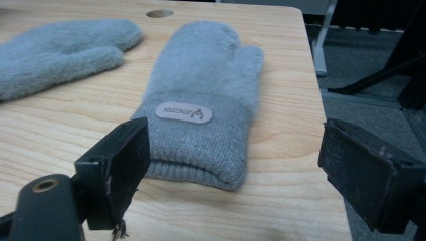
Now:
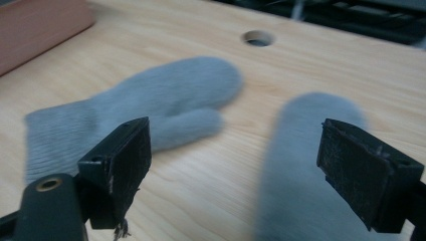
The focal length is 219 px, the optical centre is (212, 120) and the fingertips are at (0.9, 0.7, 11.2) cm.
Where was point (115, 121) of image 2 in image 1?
[6, 60]
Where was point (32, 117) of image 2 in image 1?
out of view
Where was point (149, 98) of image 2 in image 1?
[45, 41]
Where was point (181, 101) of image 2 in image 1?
[79, 44]
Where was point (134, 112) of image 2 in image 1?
[28, 52]
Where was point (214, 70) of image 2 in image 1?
[113, 24]
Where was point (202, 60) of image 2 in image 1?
[101, 19]
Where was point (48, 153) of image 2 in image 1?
out of view
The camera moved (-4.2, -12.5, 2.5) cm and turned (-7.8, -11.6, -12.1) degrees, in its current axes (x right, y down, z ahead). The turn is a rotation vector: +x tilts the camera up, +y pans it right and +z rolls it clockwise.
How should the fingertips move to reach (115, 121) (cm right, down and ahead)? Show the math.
In image 1: (6, 60)
Lens distortion: small
With the camera's turn undone = (6, 60) rotated by (7.8, 11.6, 12.1) degrees = (86, 4)
Parallax in y = 4 - 121 = -117 px
Pixels from centre = 4 - 120 = -116 px
Depth = (focal length · move down - pixels from centre · move ahead) / parallax = (219 · (-12.5) - (-116) · 2.5) / (-117) = (-2737.5 - (-290)) / (-117) = -2447.5 / (-117) = 20.9 cm
Right of the camera = (x - centre x) · depth / focal length = (115 - 212) · 20.9 / 219 = -9.3 cm
Down from the camera = (y - centre y) · depth / focal length = (121 - 120) · 20.9 / 219 = 0.1 cm
Offset = (right, down, depth) - fingertips = (-9.3, 0.1, 20.9) - (0.9, 0.7, 11.2) = (-10.2, -0.6, 9.7) cm
Is that point where the fingertips would close? no
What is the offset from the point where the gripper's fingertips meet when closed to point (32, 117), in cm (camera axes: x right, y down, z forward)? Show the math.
In image 1: out of view, so can't triangulate
Depth ≈ 20.5 cm
Right of the camera ≈ -17.0 cm
Down from the camera ≈ -0.2 cm
Offset = (right, down, depth) - fingertips = (-17.0, -0.2, 20.5) - (0.9, 0.7, 11.2) = (-17.9, -0.9, 9.3) cm
Is that point where the fingertips would close? no
